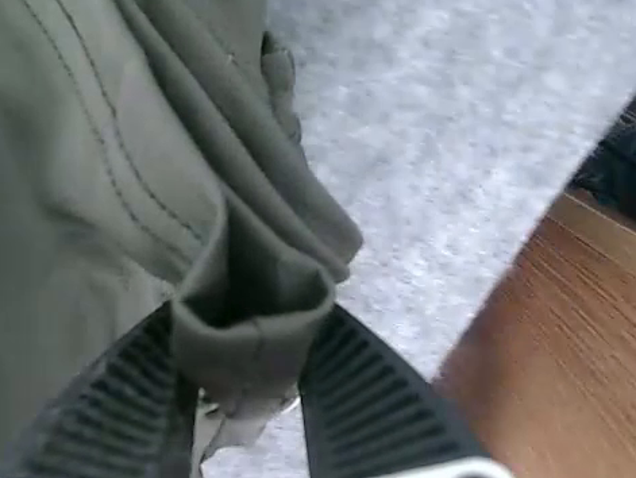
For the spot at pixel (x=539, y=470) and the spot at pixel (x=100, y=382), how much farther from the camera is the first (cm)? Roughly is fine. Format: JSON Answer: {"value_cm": 20}
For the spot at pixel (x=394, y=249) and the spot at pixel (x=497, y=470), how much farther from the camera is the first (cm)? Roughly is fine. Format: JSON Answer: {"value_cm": 11}
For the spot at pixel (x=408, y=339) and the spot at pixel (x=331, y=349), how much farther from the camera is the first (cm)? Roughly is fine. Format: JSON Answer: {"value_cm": 9}
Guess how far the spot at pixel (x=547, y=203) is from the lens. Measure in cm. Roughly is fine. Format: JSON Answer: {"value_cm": 19}
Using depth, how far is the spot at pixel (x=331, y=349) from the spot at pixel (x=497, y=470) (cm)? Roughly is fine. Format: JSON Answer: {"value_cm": 4}
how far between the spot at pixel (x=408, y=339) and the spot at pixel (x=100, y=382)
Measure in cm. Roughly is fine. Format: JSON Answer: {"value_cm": 12}
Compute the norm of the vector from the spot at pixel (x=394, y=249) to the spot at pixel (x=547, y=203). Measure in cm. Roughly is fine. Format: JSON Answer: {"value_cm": 5}
